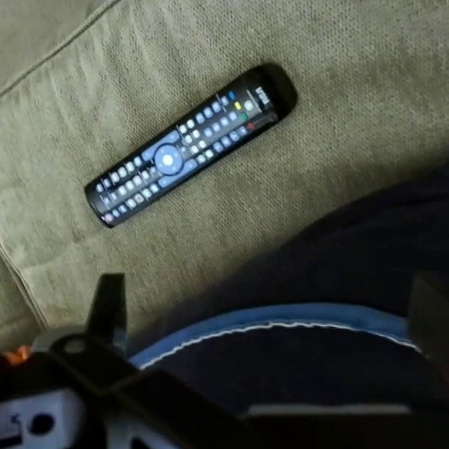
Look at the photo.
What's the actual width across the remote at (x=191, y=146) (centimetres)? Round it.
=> 4 centimetres
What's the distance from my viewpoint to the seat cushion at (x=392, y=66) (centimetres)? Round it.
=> 38 centimetres
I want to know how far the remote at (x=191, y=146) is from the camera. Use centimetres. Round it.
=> 44 centimetres
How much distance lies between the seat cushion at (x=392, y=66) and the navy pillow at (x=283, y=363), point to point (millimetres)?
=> 228 millimetres
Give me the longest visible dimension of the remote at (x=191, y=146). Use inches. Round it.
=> 8 inches
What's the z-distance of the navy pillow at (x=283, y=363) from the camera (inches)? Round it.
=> 12 inches
